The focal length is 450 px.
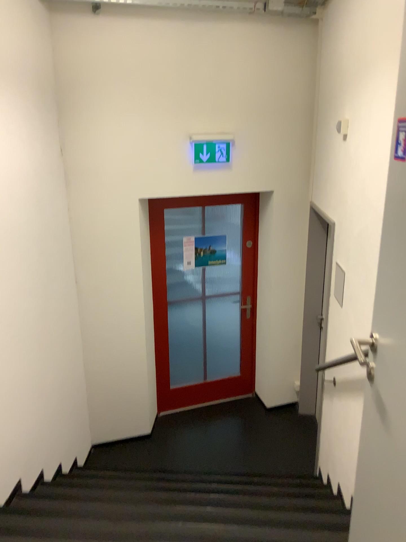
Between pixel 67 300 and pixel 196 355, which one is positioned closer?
pixel 67 300

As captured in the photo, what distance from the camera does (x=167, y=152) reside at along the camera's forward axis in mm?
3385

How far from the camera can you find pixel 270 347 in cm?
412

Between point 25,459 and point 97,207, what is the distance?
173 centimetres

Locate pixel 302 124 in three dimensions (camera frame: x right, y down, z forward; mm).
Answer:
(826, -1154, 3695)

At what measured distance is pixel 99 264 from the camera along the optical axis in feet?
11.3

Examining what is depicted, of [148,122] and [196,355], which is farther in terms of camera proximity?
[196,355]

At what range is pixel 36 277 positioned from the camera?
106 inches

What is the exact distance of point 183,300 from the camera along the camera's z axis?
4219 mm

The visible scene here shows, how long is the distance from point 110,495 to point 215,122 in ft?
8.60

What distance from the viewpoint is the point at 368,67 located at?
6.92ft

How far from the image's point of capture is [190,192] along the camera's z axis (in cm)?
350

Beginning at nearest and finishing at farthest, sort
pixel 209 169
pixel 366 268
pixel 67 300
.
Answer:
pixel 366 268
pixel 67 300
pixel 209 169

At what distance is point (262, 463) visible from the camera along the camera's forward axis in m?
3.54

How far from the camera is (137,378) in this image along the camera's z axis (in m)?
3.86

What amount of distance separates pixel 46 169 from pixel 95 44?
93cm

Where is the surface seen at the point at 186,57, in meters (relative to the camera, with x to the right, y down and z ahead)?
(-0.12, -1.50, 3.24)

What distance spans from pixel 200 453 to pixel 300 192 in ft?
7.69

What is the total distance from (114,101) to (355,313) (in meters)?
2.16

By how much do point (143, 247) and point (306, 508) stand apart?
227 cm

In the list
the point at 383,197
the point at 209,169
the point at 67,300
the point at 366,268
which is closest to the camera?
the point at 383,197

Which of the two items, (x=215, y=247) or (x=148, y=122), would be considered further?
(x=215, y=247)

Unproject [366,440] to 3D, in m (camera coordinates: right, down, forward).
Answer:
(0.43, 0.46, 1.19)
